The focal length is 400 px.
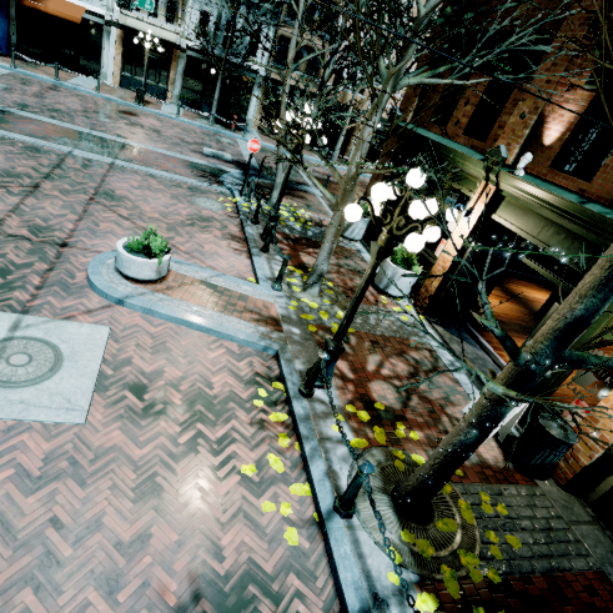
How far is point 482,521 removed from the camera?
221 inches

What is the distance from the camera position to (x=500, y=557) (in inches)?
204

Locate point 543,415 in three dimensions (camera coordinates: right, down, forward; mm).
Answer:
(3868, 1795, 6817)

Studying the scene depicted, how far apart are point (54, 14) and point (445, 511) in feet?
94.9

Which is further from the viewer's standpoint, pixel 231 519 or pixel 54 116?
pixel 54 116

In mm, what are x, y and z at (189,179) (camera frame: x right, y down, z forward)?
(-4334, -4648, 14481)

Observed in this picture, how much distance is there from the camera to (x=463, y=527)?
5399 millimetres

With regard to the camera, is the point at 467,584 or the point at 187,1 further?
the point at 187,1

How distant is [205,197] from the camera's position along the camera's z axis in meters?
13.4

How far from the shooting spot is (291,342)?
7657 mm

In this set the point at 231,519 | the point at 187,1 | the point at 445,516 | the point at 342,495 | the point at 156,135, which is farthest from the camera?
the point at 187,1

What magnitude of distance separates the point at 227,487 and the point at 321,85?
39.9ft

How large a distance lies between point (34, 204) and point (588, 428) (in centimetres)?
1194

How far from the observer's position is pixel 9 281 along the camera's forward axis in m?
6.51

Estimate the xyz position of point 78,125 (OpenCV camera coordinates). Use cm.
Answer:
(-918, -723, 1557)

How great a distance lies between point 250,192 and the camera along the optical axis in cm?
1394

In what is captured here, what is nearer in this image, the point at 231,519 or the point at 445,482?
the point at 231,519

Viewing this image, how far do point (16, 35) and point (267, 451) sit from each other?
29511 mm

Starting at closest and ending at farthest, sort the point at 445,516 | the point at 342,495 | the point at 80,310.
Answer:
the point at 342,495 < the point at 445,516 < the point at 80,310

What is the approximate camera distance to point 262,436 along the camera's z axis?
18.6ft

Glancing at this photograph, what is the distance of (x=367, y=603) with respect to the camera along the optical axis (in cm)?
412

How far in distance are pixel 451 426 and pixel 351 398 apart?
190 centimetres

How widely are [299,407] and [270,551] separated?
220 cm
